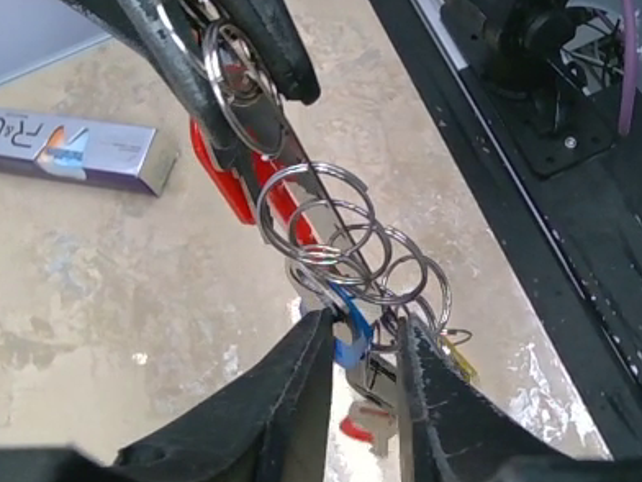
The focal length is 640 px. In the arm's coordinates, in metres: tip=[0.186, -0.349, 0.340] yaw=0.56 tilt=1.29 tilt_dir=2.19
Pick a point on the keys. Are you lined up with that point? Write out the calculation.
Keys: at (343, 338)
Where the gripper would land if lowered vertically: (363, 328)
Gap right in the picture ≈ -0.003 m
Gap up in the picture ≈ -0.003 m
Picture right, in the arm's axes = (cos(yaw), sin(yaw)) = (cos(0.56), sin(0.56)) = (0.847, 0.531)
Picture up, in the arm's axes = (-sin(yaw), cos(yaw)) = (-0.531, 0.847)
Move = gap right × picture right + gap up × picture up = -0.003 × (0.847, 0.531) + (-0.003) × (-0.531, 0.847) = (-0.001, -0.004) m
Goal = tip + move = (0.186, -0.349) + (-0.001, -0.004) = (0.185, -0.353) m
Distance to move = √((-0.001)² + (-0.004)²) = 0.004 m
Lined up (within 0.02 m)? 0.004 < 0.02, so yes
